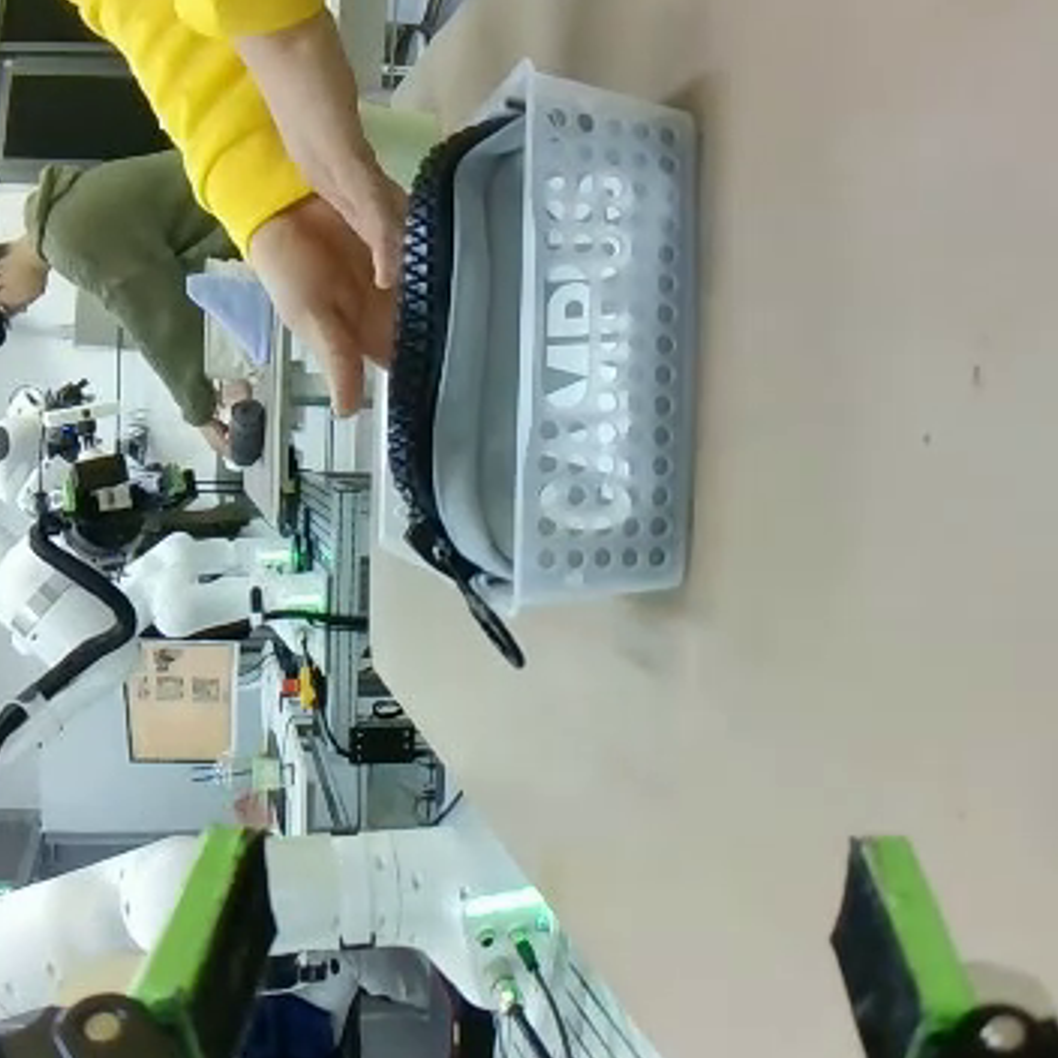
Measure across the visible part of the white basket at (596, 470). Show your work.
Real span ~ 20.0 cm
Edges: (584, 597), (592, 90)
Span in pixels = sqrt((592 - 584)**2 + (597 - 90)**2) = 507 px
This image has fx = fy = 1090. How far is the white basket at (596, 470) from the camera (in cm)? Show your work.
Depth = focal length * real span / span in pixels = 1090 * 20.0 / 507 = 43.0 cm
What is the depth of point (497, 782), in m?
0.690
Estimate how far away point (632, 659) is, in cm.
48.4
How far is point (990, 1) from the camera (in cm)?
24.9
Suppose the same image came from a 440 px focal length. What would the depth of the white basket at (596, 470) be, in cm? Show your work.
Depth = focal length * real span / span in pixels = 440 * 20.0 / 507 = 17.4 cm
